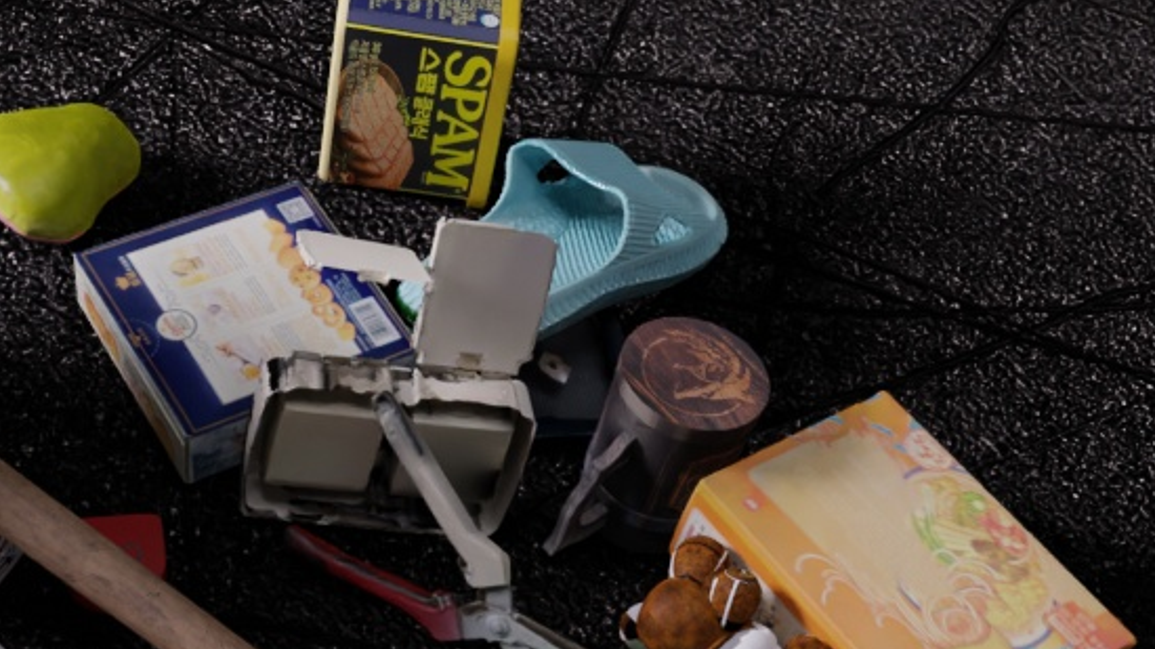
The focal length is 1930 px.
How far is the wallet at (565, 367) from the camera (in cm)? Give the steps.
Endpoints: (601, 312), (564, 438)
True span ~ 7.6 cm
Span in the image = sqrt((601 - 564)**2 + (438 - 312)**2) = 131 px
Distance = focal length * true span / span in the image = 1930 * 7.6 / 131 = 112.0 cm
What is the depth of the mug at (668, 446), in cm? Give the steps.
Endpoints: (714, 324), (626, 545)
True span ~ 12.7 cm
Span in the image = sqrt((714 - 626)**2 + (545 - 324)**2) = 238 px
Distance = focal length * true span / span in the image = 1930 * 12.7 / 238 = 103.0 cm
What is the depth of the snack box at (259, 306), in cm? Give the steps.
Endpoints: (148, 423), (376, 286)
True span ~ 14.7 cm
Span in the image = sqrt((376 - 148)**2 + (423 - 286)**2) = 266 px
Distance = focal length * true span / span in the image = 1930 * 14.7 / 266 = 106.7 cm
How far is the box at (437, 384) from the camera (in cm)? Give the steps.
Endpoints: (246, 432), (536, 432)
True span ~ 14.8 cm
Span in the image = 536 - 246 = 290 px
Distance = focal length * true span / span in the image = 1930 * 14.8 / 290 = 98.5 cm
